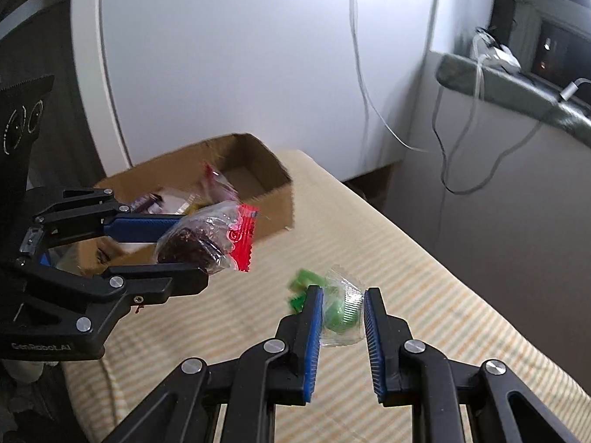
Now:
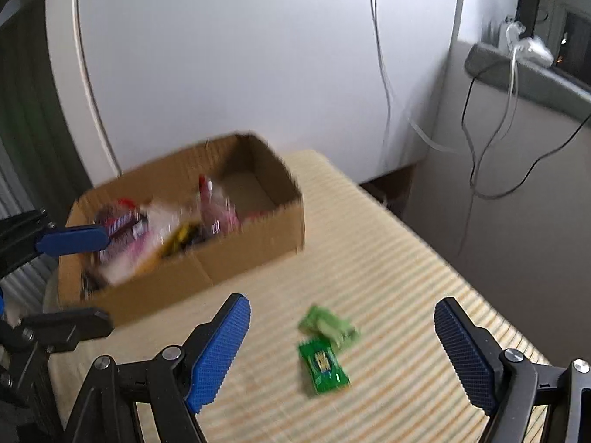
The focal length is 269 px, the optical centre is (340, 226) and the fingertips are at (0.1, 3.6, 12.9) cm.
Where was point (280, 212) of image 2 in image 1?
[275, 192]
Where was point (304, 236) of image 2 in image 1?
[293, 216]
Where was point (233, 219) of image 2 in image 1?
[235, 199]
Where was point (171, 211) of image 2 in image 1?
[181, 195]
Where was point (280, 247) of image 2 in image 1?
[273, 225]
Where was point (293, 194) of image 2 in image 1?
[285, 180]
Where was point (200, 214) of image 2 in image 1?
[209, 196]
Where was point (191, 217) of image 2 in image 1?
[200, 199]
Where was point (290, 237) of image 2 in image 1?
[282, 216]
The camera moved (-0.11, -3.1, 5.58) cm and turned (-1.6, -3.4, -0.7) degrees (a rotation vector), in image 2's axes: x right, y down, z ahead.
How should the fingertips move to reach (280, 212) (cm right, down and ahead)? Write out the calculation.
In image 1: (275, 192)
Lens distortion: small
With the camera's turn undone = (275, 192) rotated by (1.6, 3.4, 0.7) degrees = (292, 184)
Parallax in y = 184 − 212 = -28 px
Pixels from centre = 184 − 226 = -42 px
Depth = (focal length × move down − pixels from centre × move ahead) / parallax = (269 × (-3.1) − (-42) × 5.58) / (-28) = (-833.9 − (-234.36)) / (-28) = -599.54 / (-28) = 21.4 cm
Right of the camera = (x − centre x) × depth / focal length = (280 − 340) × 21.4 / 269 = -4.8 cm
Down from the camera = (y − centre y) × depth / focal length = (212 − 226) × 21.4 / 269 = -1.1 cm
Offset = (right, down, depth) − fingertips = (-4.8, -1.1, 21.4) − (0.1, 3.6, 12.9) = (-4.9, -4.7, 8.5) cm
Between the fingers? no
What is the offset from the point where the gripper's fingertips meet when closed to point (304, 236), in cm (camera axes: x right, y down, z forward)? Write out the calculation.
In image 1: (293, 216)
Lens distortion: small
With the camera's turn undone = (293, 216) rotated by (1.6, 3.4, 0.7) degrees = (309, 208)
Parallax in y = 208 − 236 = -28 px
Pixels from centre = 208 − 226 = -18 px
Depth = (focal length × move down − pixels from centre × move ahead) / parallax = (269 × (-3.1) − (-18) × 5.58) / (-28) = (-833.9 − (-100.44)) / (-28) = -733.46 / (-28) = 26.2 cm
Right of the camera = (x − centre x) × depth / focal length = (304 − 340) × 26.2 / 269 = -3.5 cm
Down from the camera = (y − centre y) × depth / focal length = (236 − 226) × 26.2 / 269 = 1.0 cm
Offset = (right, down, depth) − fingertips = (-3.5, 1.0, 26.2) − (0.1, 3.6, 12.9) = (-3.6, -2.6, 13.3) cm
Between the fingers? no
